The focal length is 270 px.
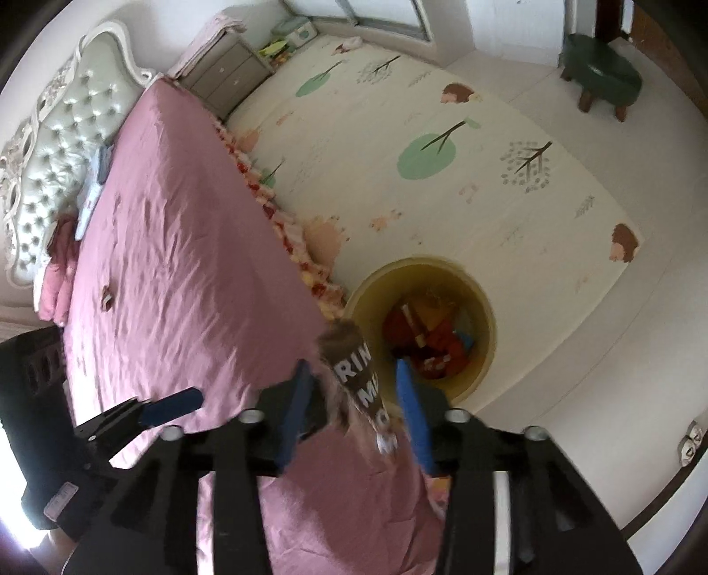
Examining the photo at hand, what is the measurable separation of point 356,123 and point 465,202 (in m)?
0.524

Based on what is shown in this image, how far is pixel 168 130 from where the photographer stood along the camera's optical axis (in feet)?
1.777

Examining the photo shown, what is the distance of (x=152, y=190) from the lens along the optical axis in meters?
0.462

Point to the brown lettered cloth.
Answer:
(354, 371)

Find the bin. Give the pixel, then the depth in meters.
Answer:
(482, 309), 0.446 meters

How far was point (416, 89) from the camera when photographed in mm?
803

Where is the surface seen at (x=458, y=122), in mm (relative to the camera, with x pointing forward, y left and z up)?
(730, -357, 590)

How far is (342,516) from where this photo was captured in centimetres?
22.8

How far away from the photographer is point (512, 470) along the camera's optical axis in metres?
0.064

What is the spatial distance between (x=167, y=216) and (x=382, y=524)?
23.79 inches

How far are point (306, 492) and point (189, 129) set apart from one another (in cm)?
94.9

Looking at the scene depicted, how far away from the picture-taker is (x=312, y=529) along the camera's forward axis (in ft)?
0.707

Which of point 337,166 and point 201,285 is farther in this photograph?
point 337,166

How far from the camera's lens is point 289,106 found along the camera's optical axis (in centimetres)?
104.7

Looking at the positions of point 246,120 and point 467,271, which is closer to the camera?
point 467,271

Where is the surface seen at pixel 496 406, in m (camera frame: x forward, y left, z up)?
(0.621, -0.391, -0.296)

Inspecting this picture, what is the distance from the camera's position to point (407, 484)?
31.0 centimetres

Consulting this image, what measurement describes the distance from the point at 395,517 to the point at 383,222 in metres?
0.739

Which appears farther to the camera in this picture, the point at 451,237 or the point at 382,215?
the point at 382,215
